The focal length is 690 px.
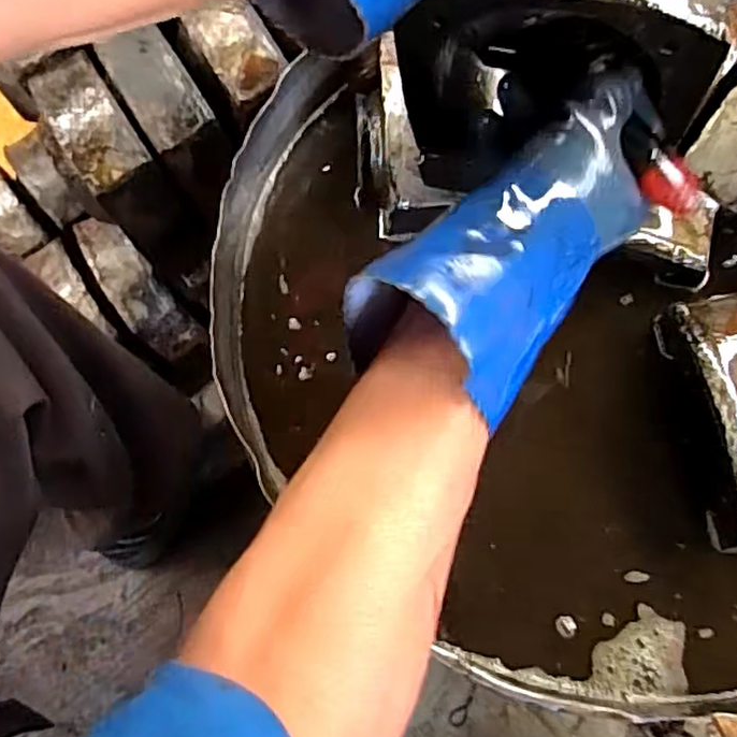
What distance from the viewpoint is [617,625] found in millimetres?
427

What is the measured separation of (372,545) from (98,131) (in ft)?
1.609

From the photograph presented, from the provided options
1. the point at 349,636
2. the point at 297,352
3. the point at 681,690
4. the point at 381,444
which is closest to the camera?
the point at 349,636

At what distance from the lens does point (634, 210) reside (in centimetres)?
34.7

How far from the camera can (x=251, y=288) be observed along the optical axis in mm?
535

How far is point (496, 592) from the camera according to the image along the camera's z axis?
437mm

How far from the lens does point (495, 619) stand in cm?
43.0

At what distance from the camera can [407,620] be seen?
257 mm

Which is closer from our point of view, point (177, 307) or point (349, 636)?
point (349, 636)

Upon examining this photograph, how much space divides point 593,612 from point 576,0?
346 mm

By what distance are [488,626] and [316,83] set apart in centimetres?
42.9

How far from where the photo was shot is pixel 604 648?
424 mm

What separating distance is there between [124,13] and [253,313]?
277 mm

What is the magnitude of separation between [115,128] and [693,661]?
0.596 meters

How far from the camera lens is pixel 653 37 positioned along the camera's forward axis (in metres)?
0.323

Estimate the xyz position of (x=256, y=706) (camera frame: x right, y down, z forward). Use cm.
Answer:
(-3.7, 11.1, 22.6)

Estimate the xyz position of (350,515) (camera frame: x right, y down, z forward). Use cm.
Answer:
(-0.7, 5.8, 27.1)

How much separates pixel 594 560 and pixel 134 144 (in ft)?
1.625

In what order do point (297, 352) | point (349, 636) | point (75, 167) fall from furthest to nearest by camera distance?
1. point (75, 167)
2. point (297, 352)
3. point (349, 636)

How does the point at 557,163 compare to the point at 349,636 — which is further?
the point at 557,163

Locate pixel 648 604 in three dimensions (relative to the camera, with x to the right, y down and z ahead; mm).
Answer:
(175, 148, 428)

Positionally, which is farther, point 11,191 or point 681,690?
point 11,191

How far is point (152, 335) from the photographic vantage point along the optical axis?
0.769 meters
